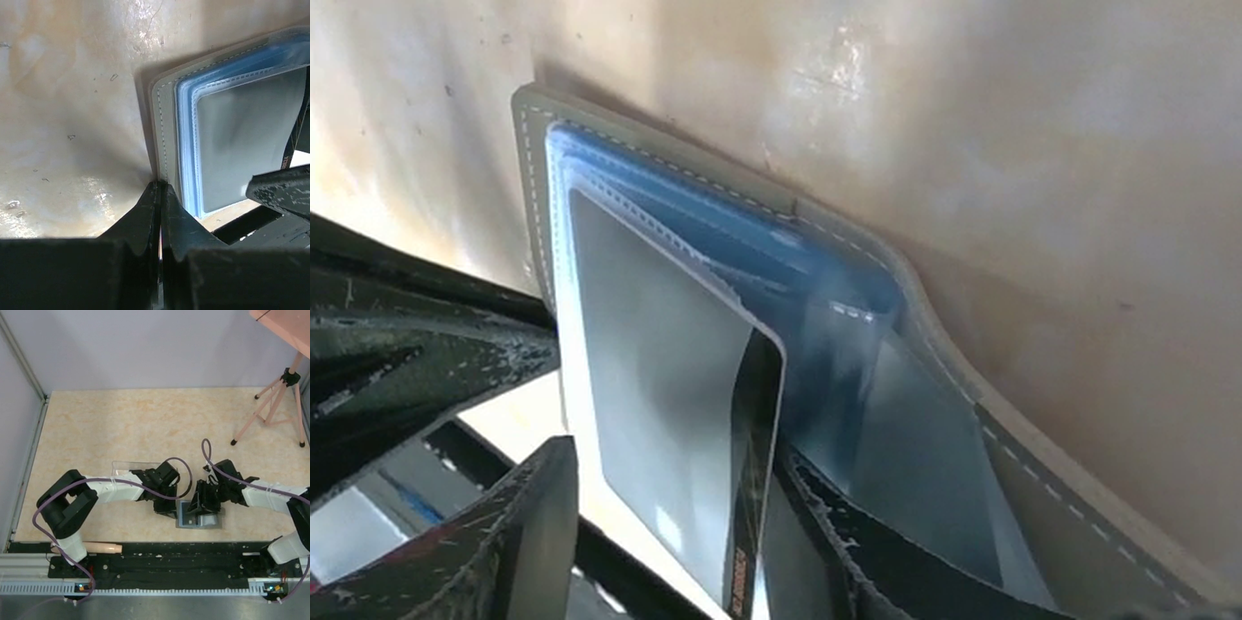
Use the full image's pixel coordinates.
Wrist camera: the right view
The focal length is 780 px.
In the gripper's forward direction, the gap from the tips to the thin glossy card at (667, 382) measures 7 millimeters.
